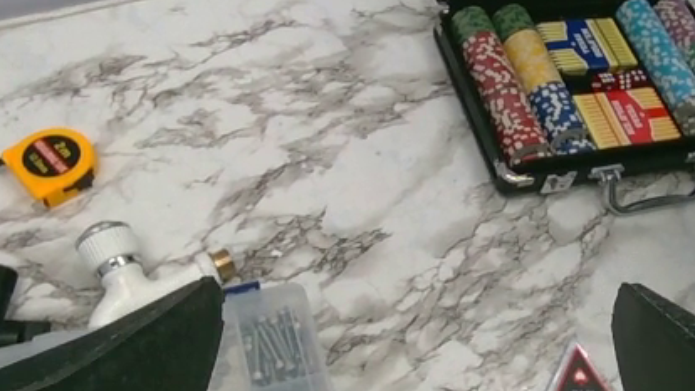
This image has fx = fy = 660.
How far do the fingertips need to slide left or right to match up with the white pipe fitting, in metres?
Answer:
0.224 to the left
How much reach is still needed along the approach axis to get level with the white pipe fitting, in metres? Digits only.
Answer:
0.190
